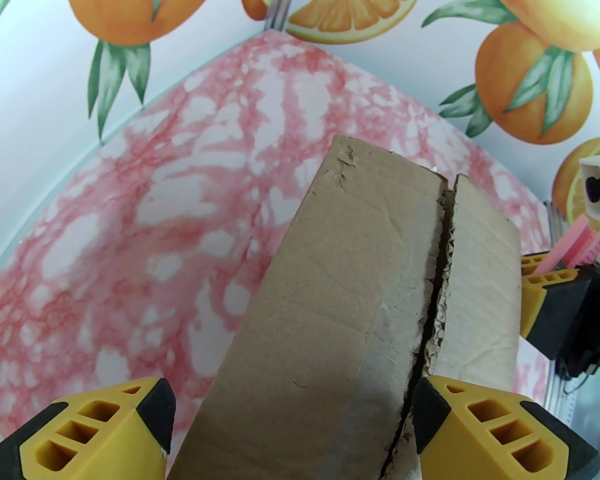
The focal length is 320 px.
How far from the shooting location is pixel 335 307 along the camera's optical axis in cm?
11.9

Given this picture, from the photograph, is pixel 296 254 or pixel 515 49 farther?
pixel 515 49

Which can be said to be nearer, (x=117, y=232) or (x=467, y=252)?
(x=467, y=252)

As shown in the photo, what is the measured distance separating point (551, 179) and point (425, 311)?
2.185 feet

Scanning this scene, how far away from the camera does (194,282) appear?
0.27 metres

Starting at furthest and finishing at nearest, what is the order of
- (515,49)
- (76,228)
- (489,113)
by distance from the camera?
(489,113) → (515,49) → (76,228)

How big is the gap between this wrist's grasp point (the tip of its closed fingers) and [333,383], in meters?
0.03

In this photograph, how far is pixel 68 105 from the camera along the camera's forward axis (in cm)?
24.3

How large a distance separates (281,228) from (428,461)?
267 millimetres

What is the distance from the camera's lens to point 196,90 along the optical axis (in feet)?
1.26

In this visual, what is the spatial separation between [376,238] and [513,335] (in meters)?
0.10

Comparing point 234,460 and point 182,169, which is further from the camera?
point 182,169

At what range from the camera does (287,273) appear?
12.2 centimetres

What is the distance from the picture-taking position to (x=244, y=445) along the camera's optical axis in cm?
8.9

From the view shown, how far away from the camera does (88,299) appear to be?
9.30 inches

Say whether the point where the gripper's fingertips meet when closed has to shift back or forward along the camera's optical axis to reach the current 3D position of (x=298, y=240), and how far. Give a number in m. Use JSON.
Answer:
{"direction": "forward", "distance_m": 0.038}

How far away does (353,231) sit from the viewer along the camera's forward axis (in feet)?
0.45

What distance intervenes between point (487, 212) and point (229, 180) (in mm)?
254

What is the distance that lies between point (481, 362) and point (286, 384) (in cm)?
9.1

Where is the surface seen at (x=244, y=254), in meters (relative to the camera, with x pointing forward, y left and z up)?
(0.297, 0.044, -0.012)

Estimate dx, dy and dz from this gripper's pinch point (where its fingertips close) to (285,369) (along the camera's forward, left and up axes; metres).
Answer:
(0.013, -0.003, 0.001)

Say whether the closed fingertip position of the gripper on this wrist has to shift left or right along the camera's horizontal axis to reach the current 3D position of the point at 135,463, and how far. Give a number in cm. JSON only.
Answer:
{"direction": "left", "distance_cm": 3.7}

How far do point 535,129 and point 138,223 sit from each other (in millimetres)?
696

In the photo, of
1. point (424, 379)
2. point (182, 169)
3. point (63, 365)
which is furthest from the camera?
point (182, 169)

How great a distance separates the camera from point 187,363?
0.24m

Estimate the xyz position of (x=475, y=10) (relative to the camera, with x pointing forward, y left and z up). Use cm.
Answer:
(34.8, -31.7, 40.0)

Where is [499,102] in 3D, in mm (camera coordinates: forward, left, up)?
(462, -406, 271)
